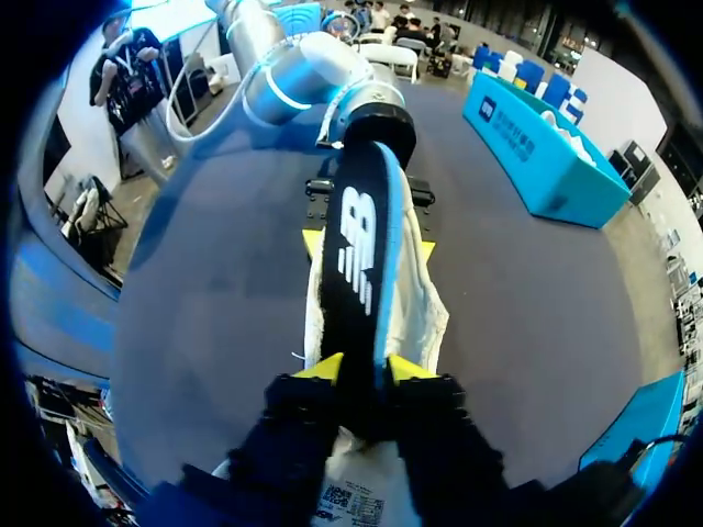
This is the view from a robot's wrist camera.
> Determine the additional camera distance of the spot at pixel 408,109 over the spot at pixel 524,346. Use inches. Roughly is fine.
Approximately 9 inches.
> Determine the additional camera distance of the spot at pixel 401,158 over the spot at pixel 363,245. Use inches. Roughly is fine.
Approximately 3 inches.
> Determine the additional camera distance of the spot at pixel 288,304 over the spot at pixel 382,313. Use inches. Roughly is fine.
Approximately 4 inches.
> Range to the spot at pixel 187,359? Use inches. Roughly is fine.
Approximately 7 inches.
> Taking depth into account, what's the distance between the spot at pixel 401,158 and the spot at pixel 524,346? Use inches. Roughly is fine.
Approximately 10 inches.
